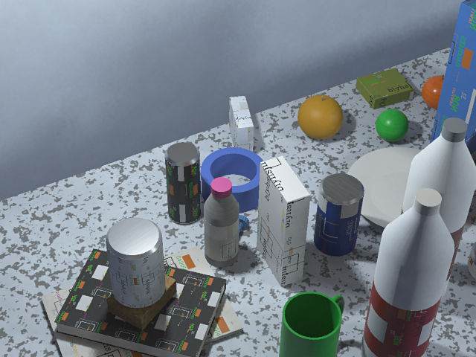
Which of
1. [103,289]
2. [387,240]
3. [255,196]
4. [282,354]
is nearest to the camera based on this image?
[387,240]

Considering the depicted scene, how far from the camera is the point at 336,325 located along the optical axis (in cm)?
116.9

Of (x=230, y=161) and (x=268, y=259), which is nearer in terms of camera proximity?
(x=268, y=259)

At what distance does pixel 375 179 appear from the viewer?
4.847ft

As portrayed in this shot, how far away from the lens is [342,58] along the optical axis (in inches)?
80.37

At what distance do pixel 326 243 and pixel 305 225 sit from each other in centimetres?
11.2

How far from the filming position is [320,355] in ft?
3.752

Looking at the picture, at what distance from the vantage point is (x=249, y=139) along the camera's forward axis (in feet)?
4.875

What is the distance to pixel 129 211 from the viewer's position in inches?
56.03

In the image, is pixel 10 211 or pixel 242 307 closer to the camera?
pixel 242 307

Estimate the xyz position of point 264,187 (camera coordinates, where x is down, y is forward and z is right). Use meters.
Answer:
(0.012, 1.260, 0.038)

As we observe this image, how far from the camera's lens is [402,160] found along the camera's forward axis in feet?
4.923

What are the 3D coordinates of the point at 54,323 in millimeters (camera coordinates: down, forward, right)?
(205, 1252, -260)

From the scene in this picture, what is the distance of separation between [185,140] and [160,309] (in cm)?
39.7

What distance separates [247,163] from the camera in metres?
1.459

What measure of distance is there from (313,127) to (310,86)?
555 millimetres

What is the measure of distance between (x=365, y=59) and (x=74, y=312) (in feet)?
3.621
